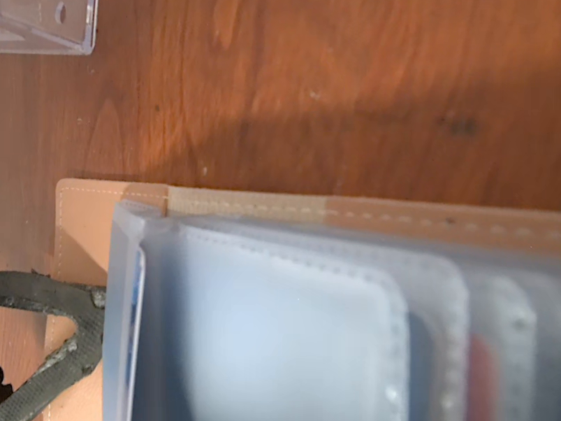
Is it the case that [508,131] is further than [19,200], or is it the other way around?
[19,200]

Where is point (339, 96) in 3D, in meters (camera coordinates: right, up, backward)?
(0.009, 0.018, -0.090)

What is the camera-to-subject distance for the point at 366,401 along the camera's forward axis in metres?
0.086

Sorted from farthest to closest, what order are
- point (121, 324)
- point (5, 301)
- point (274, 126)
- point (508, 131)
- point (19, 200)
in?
point (19, 200) > point (5, 301) > point (121, 324) > point (274, 126) > point (508, 131)

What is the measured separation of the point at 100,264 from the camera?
5.41 inches

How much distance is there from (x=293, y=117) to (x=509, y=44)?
0.109ft

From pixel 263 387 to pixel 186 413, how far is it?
0.023 meters

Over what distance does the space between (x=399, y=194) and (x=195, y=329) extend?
4.9cm

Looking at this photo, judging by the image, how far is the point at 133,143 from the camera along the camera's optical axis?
0.410 feet

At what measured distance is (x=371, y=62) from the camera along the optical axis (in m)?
0.087

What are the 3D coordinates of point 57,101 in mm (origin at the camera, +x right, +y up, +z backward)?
(-75, 36, -148)

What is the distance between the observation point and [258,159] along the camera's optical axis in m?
0.101

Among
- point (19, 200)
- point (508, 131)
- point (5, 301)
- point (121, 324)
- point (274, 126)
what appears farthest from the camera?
point (19, 200)

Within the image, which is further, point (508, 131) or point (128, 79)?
point (128, 79)

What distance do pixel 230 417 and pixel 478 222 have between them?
0.186 feet

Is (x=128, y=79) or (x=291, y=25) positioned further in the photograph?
(x=128, y=79)

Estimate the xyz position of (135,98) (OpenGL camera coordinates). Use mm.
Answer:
(-39, 28, -123)

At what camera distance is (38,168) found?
6.35 inches

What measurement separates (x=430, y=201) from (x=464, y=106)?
0.013 metres

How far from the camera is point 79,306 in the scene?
0.134m

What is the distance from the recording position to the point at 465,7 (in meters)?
0.079

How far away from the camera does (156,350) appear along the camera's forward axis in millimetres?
111
